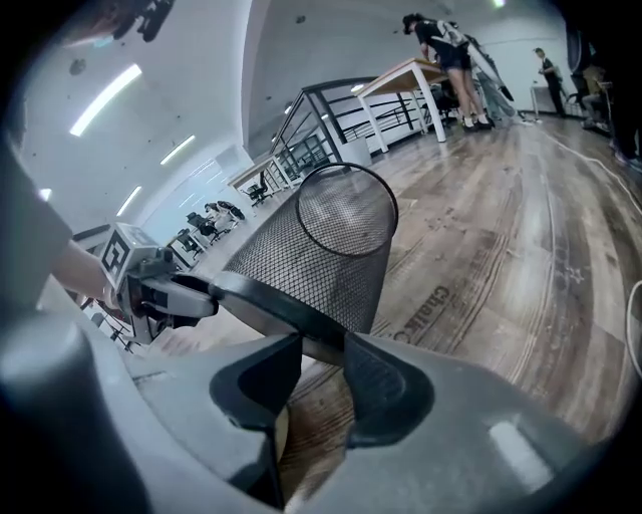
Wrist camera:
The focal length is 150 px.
**Guess how far point [453, 250] is from the lens.
1: 0.25m
2: 0.49m**
1

**Looking at this photo, what's the depth of point [404, 339]?
1: 0.10m
2: 0.19m**
2

**If I'm looking through this camera, how far away is point [232, 163]?
1: 4.20m
2: 2.59m**
1

**Estimate the distance that separates point [453, 250] and point [222, 167].
1: 2.34m
2: 1.44m
3: 3.78m
4: 6.11m**
4

**Find the depth of point [207, 144].
1: 1.74m
2: 3.52m
3: 0.86m**
2

**Does point [215, 150] fall at a range of less than 6.8m from the camera?
1: Yes
2: No**
1

